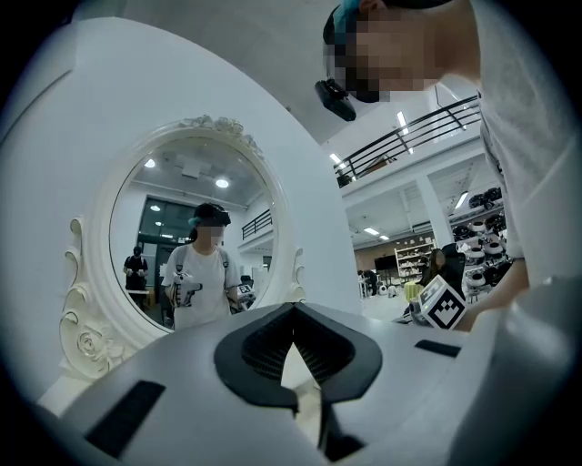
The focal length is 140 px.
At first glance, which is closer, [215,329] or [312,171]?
[215,329]

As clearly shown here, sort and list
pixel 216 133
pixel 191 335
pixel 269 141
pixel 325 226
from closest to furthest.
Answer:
1. pixel 191 335
2. pixel 216 133
3. pixel 269 141
4. pixel 325 226

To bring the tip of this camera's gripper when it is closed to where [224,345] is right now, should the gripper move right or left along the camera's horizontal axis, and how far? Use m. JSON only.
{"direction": "left", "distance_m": 0.039}

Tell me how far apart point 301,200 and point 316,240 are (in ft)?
0.619

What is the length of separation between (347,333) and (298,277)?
0.374 m

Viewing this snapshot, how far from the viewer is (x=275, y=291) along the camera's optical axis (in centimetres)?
35.8

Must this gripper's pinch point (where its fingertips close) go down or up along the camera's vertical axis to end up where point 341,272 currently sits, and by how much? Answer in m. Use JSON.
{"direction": "down", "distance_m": 0.155}

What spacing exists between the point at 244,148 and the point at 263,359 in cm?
52.3

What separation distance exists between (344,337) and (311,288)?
46.7 cm

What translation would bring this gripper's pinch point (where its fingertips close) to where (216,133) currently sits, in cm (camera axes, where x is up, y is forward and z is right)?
(37.3, 23.2, -23.7)

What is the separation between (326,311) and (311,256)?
1.527 ft

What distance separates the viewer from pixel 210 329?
63 mm

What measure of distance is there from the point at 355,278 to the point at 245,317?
3.187 feet

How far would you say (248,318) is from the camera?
7.7 centimetres

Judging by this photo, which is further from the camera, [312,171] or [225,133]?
[312,171]

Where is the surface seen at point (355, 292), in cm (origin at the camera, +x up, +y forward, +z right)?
(-38.3, 83.4, 43.2)

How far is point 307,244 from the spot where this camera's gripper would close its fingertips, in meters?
0.439

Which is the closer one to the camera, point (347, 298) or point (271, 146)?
point (271, 146)

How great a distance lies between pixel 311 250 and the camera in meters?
0.555

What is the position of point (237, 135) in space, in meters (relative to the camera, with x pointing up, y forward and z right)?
(0.332, 0.381, -0.174)

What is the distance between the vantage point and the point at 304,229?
552 millimetres

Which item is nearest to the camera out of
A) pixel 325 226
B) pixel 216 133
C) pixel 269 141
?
pixel 216 133

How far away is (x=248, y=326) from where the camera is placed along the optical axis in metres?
0.067

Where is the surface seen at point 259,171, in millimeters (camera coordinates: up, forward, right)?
(222, 448, -107)

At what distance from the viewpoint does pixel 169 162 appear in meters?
0.276

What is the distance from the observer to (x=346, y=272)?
0.794 meters

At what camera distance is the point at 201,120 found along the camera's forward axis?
300mm
